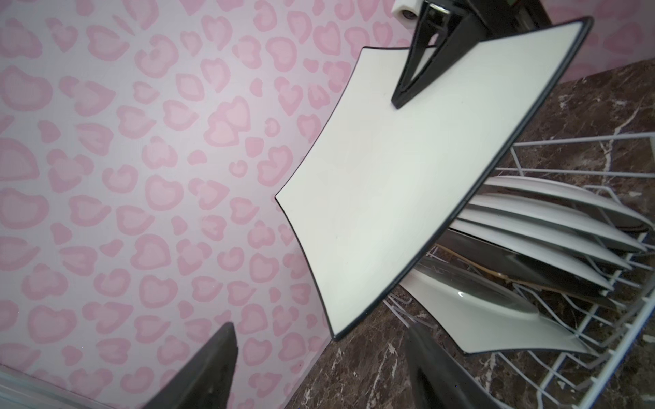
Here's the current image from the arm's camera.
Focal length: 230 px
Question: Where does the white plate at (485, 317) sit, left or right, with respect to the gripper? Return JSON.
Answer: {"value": "right"}

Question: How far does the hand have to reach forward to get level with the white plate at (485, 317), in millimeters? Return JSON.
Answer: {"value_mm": 77}

